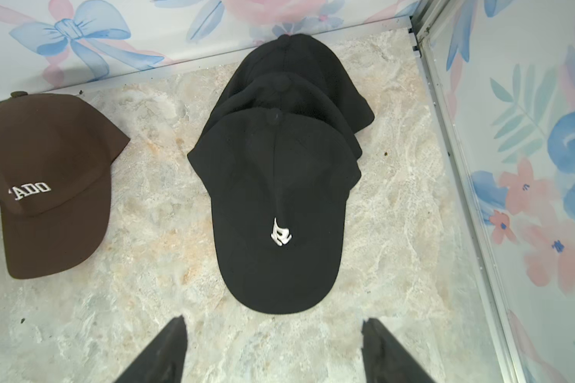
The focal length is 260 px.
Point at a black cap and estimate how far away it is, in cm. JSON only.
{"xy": [273, 161], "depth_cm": 24.5}
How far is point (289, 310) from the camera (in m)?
0.329
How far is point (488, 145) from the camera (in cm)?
36.1
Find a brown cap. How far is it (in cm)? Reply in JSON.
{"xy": [46, 145], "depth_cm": 31.3}
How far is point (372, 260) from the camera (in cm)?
35.2
